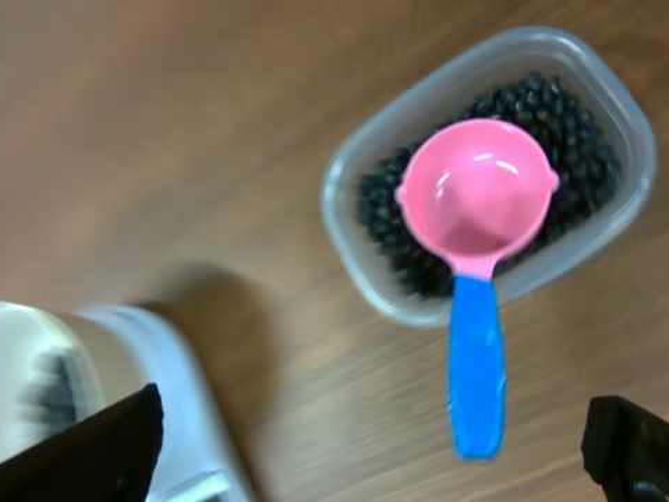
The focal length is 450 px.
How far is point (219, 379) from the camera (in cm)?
35.3
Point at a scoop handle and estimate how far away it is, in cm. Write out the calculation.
Pixel: (475, 332)
Endpoints: (477, 279), (477, 459)
Size in pixels = 459 - 279 = 180 px
True size ≈ 8.1 cm
Depth = focal length * true size / size in pixels = 450 * 8.1 / 180 = 20.2 cm
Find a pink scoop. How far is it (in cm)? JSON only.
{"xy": [478, 186], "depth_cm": 25.1}
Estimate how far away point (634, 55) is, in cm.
27.6
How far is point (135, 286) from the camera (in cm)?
39.1
